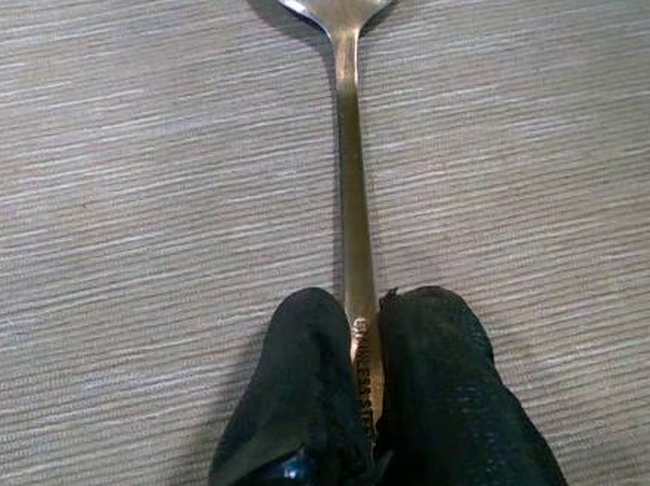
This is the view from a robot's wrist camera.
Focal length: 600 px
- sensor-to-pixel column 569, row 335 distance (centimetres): 10
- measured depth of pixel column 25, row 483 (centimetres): 9
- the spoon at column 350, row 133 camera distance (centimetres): 12
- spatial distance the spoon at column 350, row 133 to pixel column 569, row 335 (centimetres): 5
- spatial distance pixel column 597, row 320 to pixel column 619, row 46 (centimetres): 6
